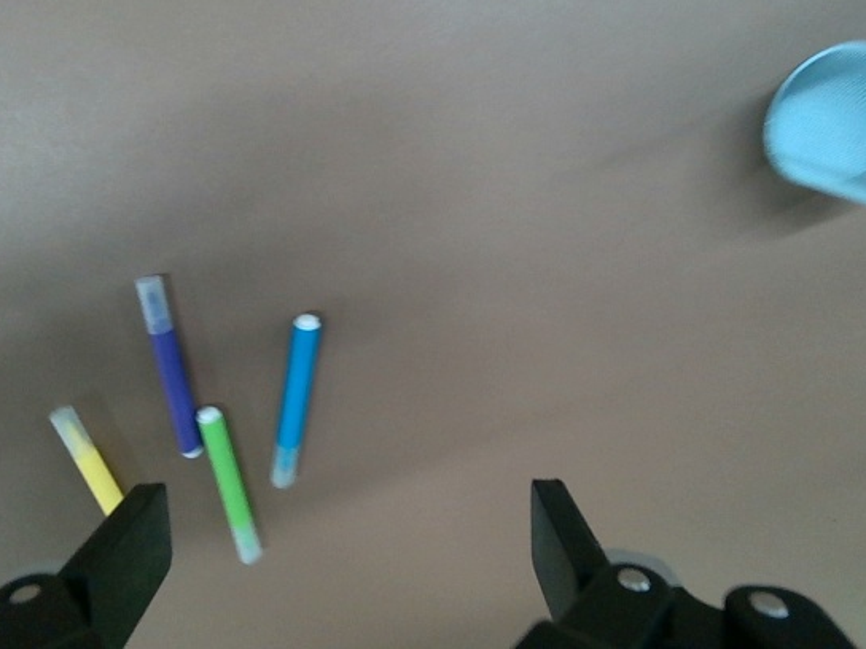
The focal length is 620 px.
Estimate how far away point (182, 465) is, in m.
0.443
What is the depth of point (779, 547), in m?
0.477
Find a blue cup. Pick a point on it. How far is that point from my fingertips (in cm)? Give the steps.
Where the fingertips would meet: pixel (351, 494), depth ≈ 16.4 cm
Blue cup: pixel (844, 123), depth ≈ 35.6 cm
Forward = object depth − fingertip depth = 35.6 − 16.4 = 19.2 cm
Right of the fingertips ≈ 27.5 cm
Down from the fingertips ≈ -14.5 cm
Straight-line distance = √(forward² + right² + down²) = √(19.2² + 27.5² + (-14.5)²) = 36.5 cm
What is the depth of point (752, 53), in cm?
34.7
